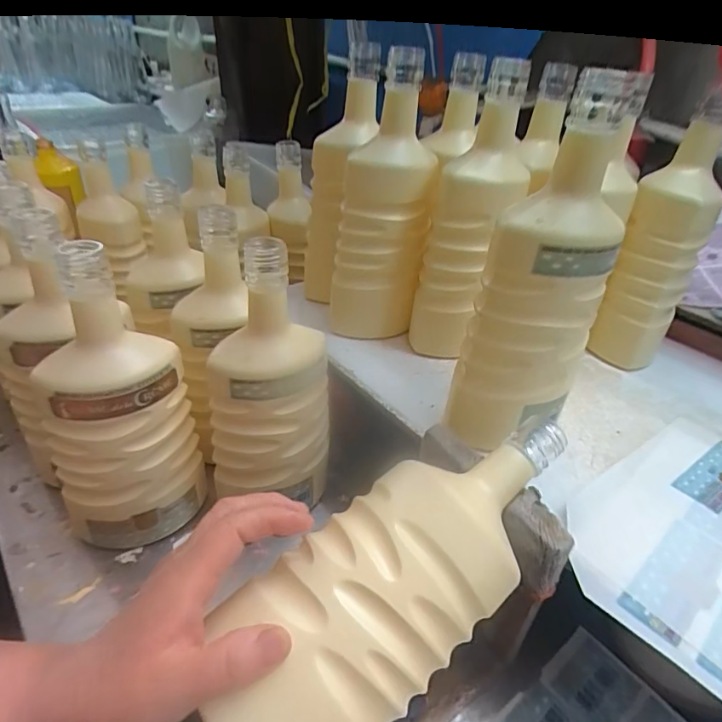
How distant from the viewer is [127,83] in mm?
1003

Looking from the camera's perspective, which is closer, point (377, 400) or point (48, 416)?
point (48, 416)

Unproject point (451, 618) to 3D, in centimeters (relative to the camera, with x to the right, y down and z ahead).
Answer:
(4.9, 13.9, 26.7)

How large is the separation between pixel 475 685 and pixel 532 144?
1.528ft

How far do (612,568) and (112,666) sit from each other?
27.8 cm

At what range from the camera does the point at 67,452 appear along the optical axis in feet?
1.200

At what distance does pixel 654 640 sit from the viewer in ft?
0.887

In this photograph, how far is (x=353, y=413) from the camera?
0.460m

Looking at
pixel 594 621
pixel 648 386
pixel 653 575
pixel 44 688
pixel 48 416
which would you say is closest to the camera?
pixel 44 688

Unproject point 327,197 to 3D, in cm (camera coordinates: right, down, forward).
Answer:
(-3.3, -16.0, 48.6)

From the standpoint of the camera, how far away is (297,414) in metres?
0.398

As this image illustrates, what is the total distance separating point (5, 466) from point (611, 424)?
56.7 centimetres

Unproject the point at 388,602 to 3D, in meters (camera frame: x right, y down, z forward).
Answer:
(0.014, 0.125, 0.257)

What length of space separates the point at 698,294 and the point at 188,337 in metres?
0.600

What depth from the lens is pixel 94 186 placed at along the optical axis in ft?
1.825

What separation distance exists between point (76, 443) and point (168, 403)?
0.222ft

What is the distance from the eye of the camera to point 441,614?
10.40 inches

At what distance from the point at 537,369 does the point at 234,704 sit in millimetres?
260

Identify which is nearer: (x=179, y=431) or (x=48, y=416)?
(x=48, y=416)

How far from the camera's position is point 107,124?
0.879 meters

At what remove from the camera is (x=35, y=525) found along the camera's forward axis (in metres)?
0.435

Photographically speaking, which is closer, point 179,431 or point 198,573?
point 198,573

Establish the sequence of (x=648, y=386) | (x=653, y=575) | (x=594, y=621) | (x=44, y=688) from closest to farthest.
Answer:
(x=44, y=688) → (x=653, y=575) → (x=594, y=621) → (x=648, y=386)
